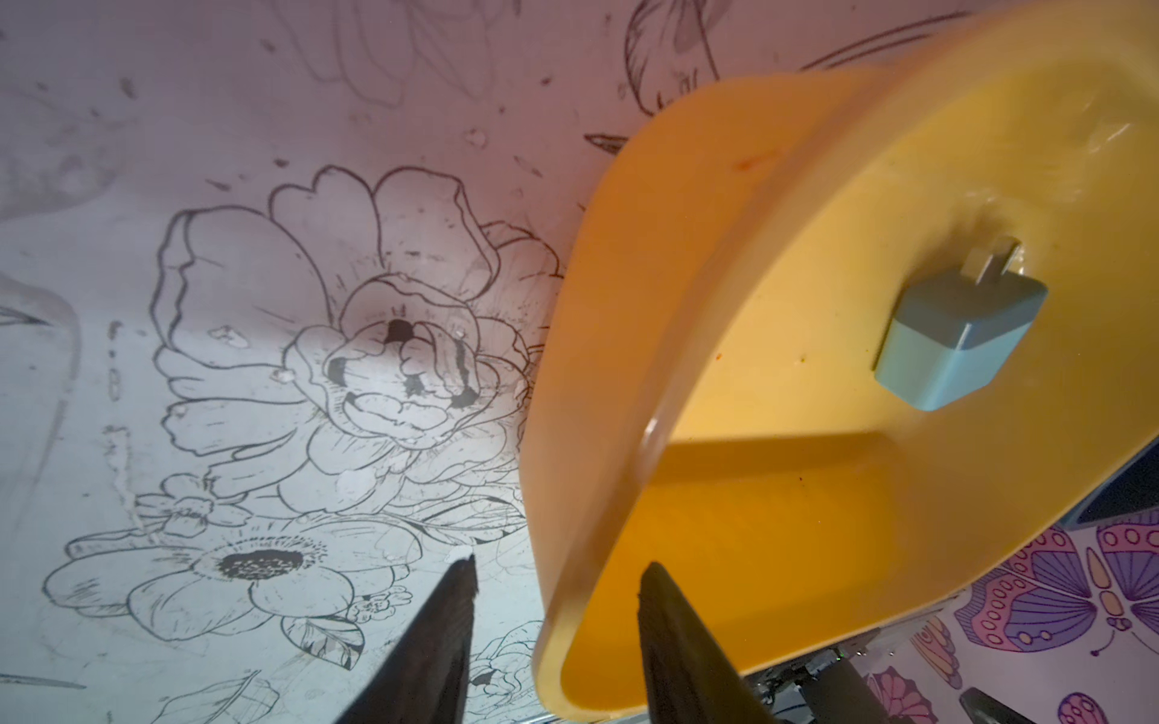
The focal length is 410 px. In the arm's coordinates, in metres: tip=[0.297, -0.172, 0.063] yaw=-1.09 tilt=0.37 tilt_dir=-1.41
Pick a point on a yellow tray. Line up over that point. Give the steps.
Yellow tray: pixel (722, 450)
Going straight down, the gripper lands at: (507, 429)
Offset right in the image ≈ 0.089 m
Offset up in the image ≈ -0.033 m
Image right, in the arm's axes = (cos(yaw), sin(yaw)) = (cos(-1.09), sin(-1.09)) = (0.462, -0.887)
Image up, in the arm's axes = (-sin(yaw), cos(yaw)) = (0.887, 0.462)
Move = offset right × image right + offset up × image up = 0.089 × (0.462, -0.887) + (-0.033) × (0.887, 0.462) = (0.012, -0.094) m
Goal = tip + move = (0.297, -0.172) + (0.012, -0.094) = (0.309, -0.266) m
Length of the move = √(0.012² + (-0.094)²) = 0.095 m
Lined up before moving (within 0.02 m)? 0.095 ≥ 0.02, so no
